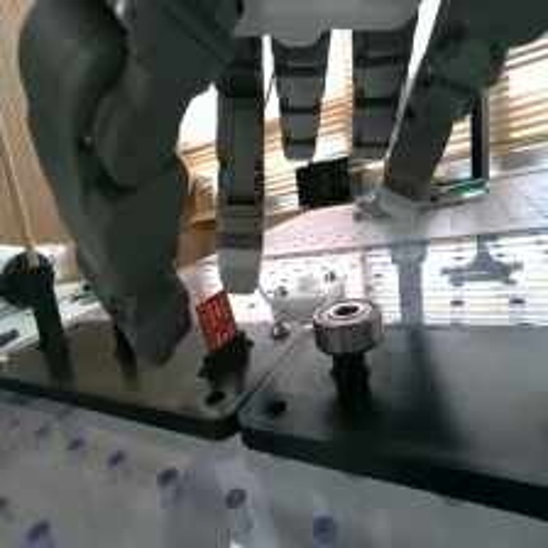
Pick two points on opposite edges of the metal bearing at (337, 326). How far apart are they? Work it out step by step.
Real size ≈ 2.3 cm
Edges: (314, 326), (382, 326)
Apparent size = 382 − 314 = 68 px
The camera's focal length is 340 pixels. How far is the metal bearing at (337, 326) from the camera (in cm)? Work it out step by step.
Depth = focal length × real size / apparent size = 340 × 2.3 / 68 = 11.5 cm
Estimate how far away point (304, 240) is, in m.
0.436
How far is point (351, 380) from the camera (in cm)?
11.4
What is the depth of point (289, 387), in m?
0.118
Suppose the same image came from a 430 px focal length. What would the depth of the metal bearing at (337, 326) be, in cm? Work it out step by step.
Depth = focal length × real size / apparent size = 430 × 2.3 / 68 = 14.5 cm
